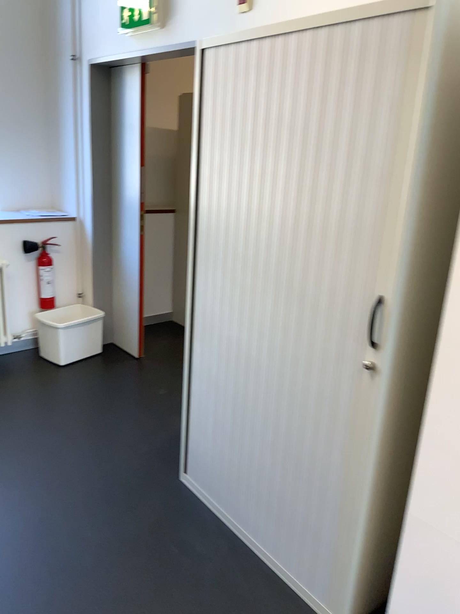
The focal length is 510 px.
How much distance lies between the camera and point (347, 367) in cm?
151

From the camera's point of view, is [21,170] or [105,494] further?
[21,170]

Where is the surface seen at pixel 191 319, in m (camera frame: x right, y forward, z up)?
(-0.16, 2.19, -0.08)

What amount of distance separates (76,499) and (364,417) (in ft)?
4.64

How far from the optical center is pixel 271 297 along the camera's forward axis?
1742 millimetres

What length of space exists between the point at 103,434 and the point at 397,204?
2.05 metres

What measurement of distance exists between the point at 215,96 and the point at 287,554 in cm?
168

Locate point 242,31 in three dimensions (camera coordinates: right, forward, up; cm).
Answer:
(4, 169, 89)

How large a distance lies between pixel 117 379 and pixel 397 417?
2.25 metres

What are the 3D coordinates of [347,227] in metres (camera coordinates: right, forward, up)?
(0.34, 1.45, 0.21)

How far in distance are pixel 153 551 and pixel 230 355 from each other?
0.82 metres

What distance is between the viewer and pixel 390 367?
1444 millimetres

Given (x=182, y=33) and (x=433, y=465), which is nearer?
(x=433, y=465)

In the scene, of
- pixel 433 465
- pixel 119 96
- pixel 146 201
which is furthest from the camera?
pixel 146 201

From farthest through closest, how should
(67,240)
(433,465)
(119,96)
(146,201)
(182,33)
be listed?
(146,201) → (67,240) → (119,96) → (182,33) → (433,465)

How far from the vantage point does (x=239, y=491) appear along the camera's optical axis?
2.05 metres

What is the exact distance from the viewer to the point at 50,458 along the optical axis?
251 cm

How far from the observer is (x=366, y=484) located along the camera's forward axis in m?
1.54

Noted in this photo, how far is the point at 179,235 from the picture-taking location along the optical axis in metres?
4.45

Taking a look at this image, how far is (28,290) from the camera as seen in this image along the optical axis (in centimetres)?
372

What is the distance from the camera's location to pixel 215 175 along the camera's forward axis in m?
1.92

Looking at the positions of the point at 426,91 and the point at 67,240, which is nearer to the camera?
the point at 426,91

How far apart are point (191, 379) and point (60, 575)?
0.88 m
